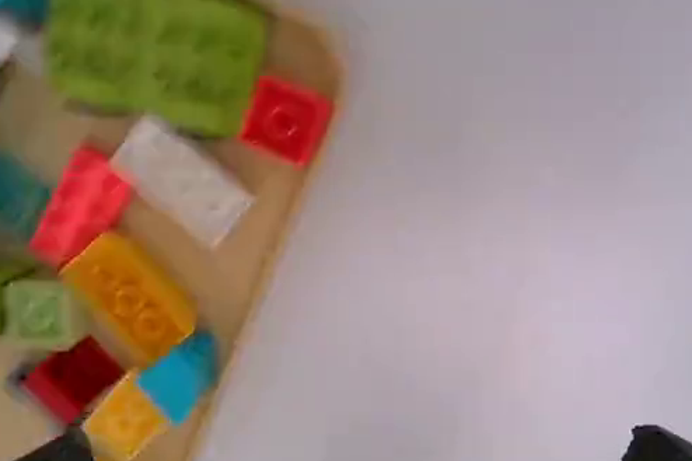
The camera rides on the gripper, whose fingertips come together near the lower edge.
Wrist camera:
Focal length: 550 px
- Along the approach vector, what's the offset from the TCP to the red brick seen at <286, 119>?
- Still 17.5 centimeters.
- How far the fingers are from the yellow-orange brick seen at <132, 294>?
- It measures 21.0 centimeters.
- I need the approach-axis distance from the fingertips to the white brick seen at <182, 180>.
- Around 18.2 centimeters to go.
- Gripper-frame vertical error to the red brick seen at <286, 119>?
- The up/down move of the end effector in its own frame that lines it up with the red brick seen at <286, 119> is 2.2 centimeters up.
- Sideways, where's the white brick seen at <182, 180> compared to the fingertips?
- I'd say 8.6 centimeters left.
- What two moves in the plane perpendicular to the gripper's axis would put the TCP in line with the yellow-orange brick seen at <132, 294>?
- The gripper should go 11.4 centimeters left and 6.2 centimeters down.
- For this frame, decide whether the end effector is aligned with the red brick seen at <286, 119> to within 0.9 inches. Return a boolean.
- False
